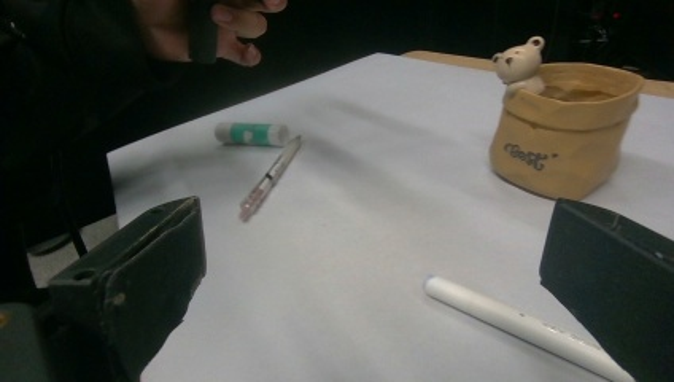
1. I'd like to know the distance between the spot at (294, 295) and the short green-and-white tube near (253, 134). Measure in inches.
9.3 in
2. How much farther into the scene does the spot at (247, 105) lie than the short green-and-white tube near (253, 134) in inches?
5.9 in
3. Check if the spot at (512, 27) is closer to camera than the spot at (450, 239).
no
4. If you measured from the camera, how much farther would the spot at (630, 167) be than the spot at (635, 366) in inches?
8.0 in
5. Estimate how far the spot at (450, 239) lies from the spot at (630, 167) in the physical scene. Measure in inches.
6.3 in
